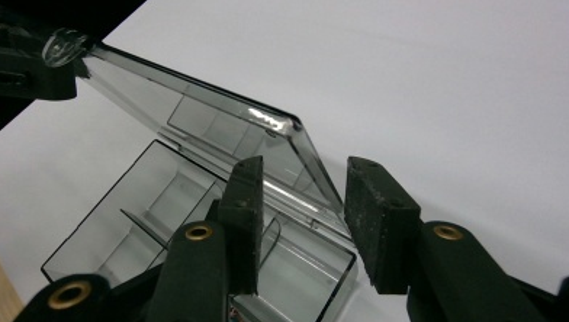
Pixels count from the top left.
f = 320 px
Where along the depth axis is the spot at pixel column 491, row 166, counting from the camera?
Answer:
21.8 cm
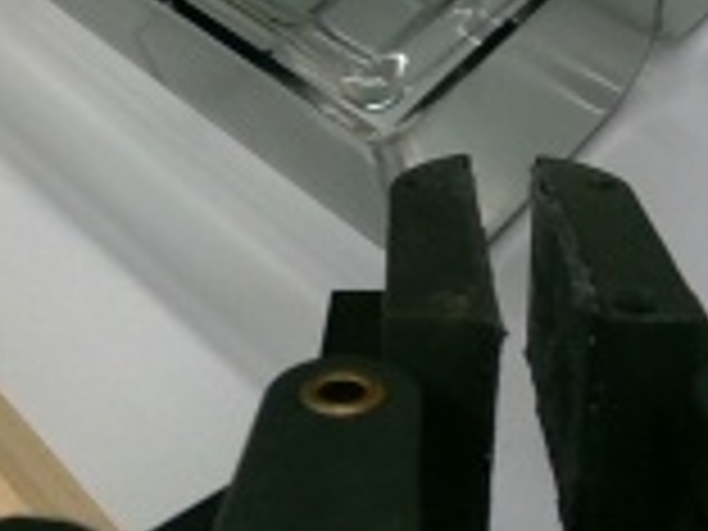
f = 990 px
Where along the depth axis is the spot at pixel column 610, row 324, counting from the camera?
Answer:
7.0 cm
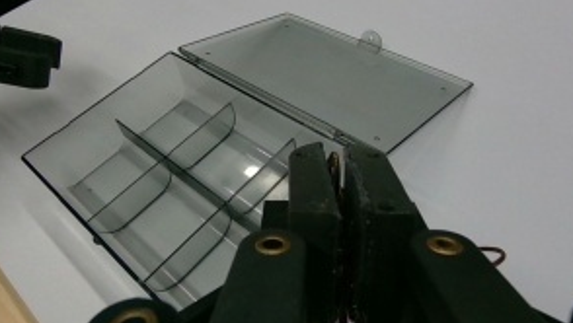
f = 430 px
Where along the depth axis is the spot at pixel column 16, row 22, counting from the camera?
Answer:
46.6 cm
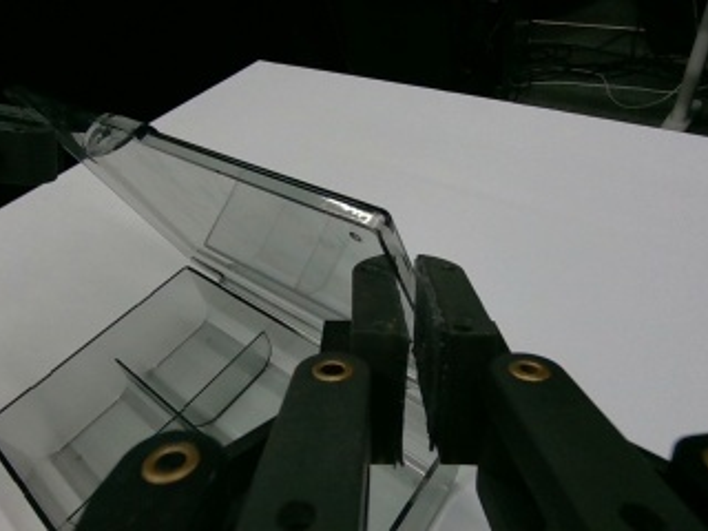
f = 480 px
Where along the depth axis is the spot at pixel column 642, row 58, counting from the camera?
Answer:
178.6 cm
